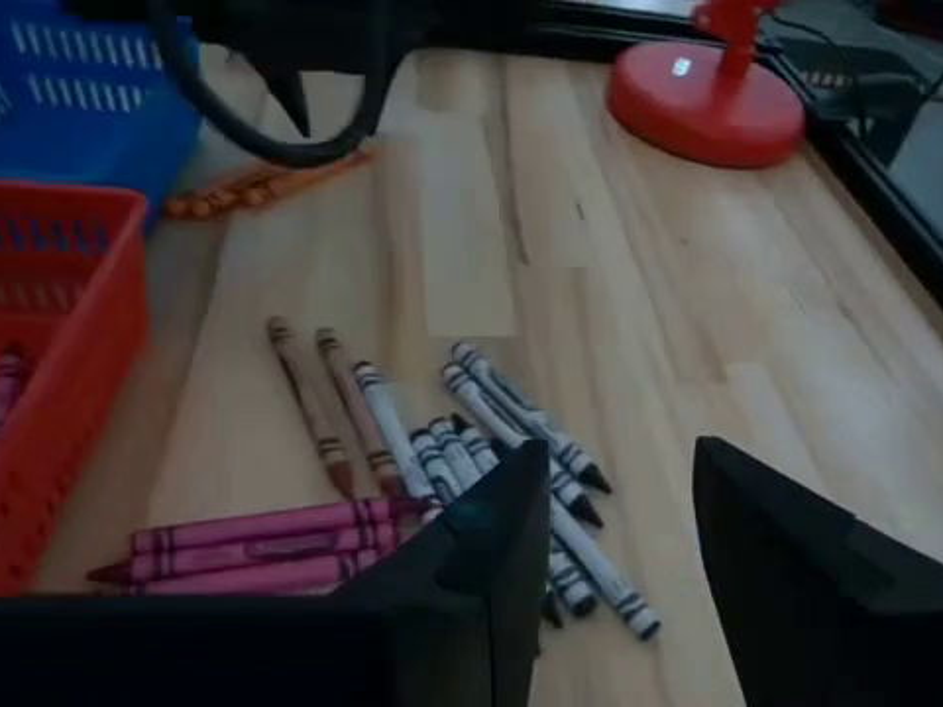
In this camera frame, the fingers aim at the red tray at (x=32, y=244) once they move up.
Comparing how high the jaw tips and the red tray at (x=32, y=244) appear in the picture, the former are lower.
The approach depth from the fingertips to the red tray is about 136 mm.
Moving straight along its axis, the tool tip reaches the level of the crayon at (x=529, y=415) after 136 mm.
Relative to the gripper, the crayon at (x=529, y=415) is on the left.
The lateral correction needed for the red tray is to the left.
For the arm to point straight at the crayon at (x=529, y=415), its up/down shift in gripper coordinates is 56 mm down.
